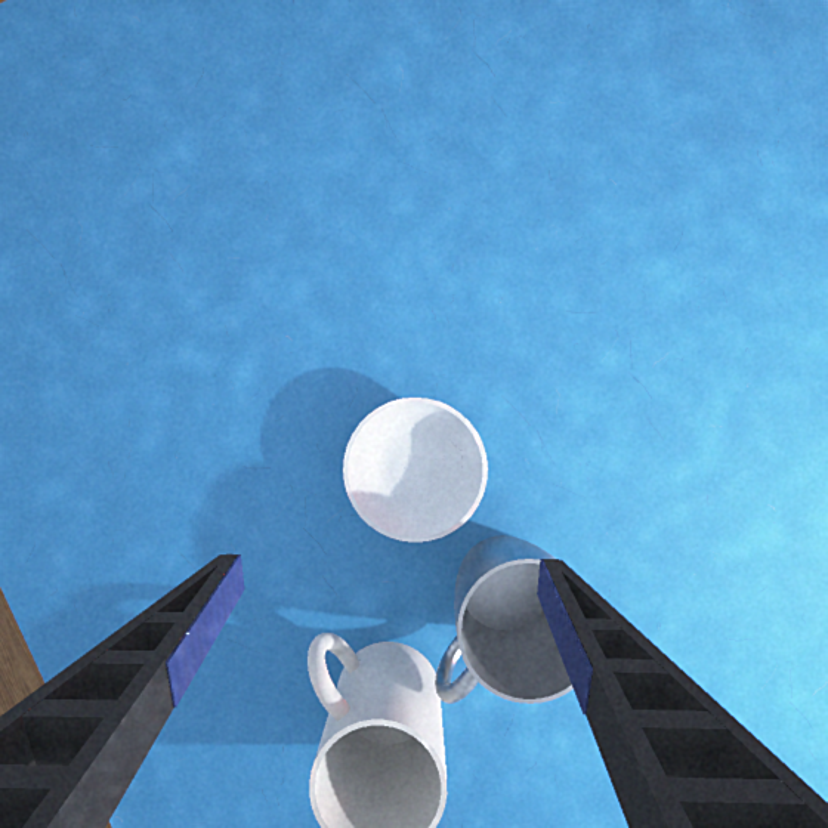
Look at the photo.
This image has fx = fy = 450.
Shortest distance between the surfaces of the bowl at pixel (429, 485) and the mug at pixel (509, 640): 1.9 centimeters
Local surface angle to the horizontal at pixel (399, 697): 90°
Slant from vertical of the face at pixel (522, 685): 1°
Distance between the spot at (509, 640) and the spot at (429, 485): 11.5 centimeters
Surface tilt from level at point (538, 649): 85°
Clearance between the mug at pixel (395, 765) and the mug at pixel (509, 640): 0.7 centimeters
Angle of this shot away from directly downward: 1°
